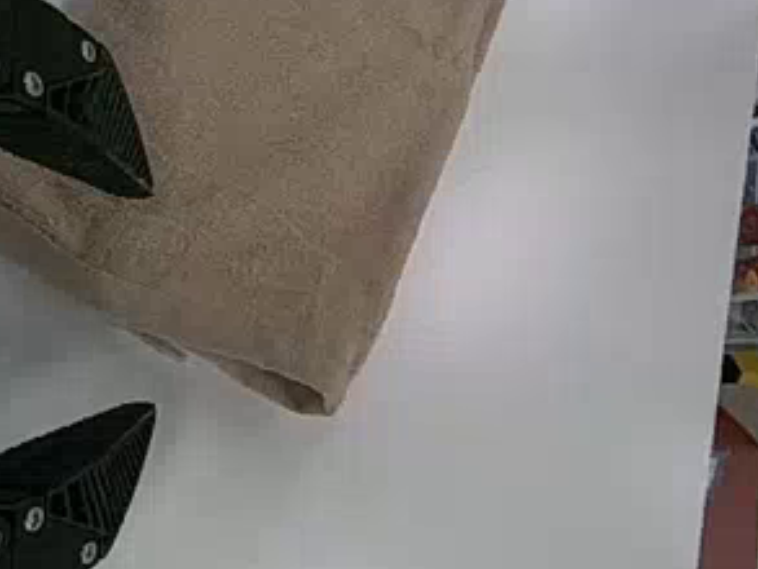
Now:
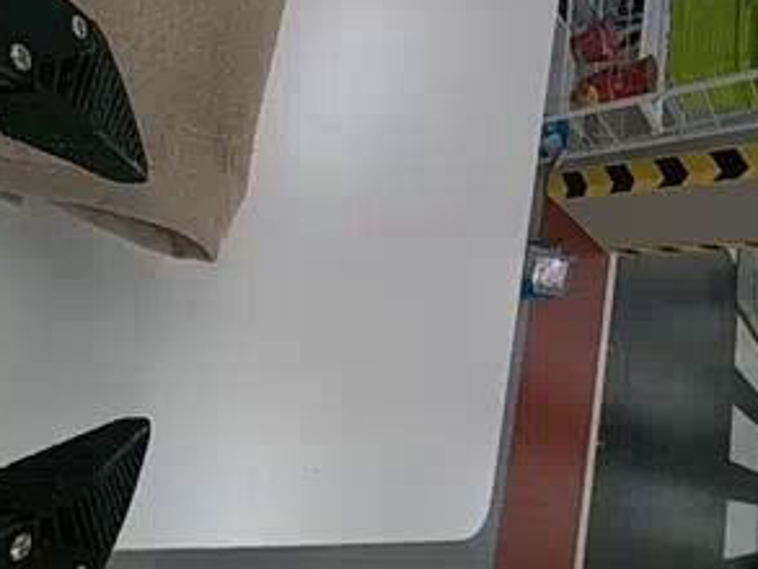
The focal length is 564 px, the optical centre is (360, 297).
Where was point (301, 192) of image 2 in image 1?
[448, 422]
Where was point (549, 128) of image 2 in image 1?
hidden
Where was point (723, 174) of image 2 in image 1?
out of view
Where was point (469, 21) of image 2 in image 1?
[645, 226]
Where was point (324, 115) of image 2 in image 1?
[482, 331]
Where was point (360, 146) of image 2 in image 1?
[519, 366]
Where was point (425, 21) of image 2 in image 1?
[598, 228]
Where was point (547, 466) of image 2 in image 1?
out of view
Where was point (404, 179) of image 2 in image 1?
[566, 405]
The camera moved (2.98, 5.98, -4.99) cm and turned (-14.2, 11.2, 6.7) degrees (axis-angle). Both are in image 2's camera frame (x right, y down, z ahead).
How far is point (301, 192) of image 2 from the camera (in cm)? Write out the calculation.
Match in image 1: (448, 422)
Lens distortion: small
Corrected for the turn = (448, 422) rotated by (14.2, -11.2, -6.7) degrees = (341, 275)
Disparity in y = 275 - 192 = 83 px
Pixels from centre = 275 - 297 = -22 px
Depth = (focal length * move down - pixels from centre * move ahead) / disparity = (564 * 5.98 - (-22) * (-4.99)) / 83 = (3372.72 - 109.78) / 83 = 3262.94 / 83 = 39.3 cm
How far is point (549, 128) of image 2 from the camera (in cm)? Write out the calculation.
Match in image 1: hidden, so can't triangulate
Depth by eye ~ 174.3 cm
